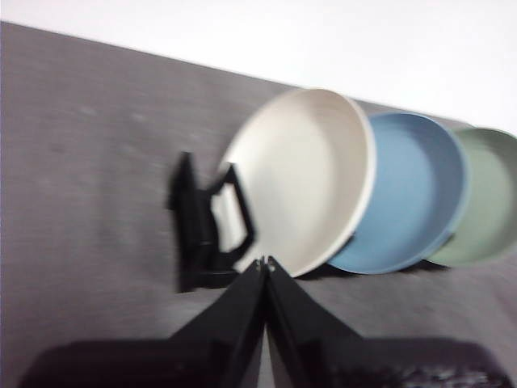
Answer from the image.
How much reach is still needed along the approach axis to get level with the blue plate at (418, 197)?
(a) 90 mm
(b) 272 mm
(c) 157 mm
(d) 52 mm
b
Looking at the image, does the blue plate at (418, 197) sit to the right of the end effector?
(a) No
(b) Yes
b
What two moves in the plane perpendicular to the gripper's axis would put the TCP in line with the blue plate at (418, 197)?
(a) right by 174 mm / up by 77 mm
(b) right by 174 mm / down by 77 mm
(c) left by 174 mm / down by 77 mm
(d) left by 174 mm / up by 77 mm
b
